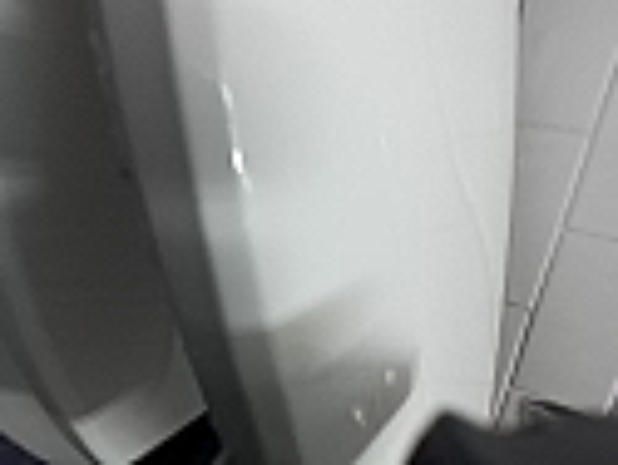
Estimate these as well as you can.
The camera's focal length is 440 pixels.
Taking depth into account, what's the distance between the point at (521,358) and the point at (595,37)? 31.5 centimeters
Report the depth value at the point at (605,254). 41.9 centimeters
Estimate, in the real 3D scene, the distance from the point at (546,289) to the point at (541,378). 9.9 centimeters
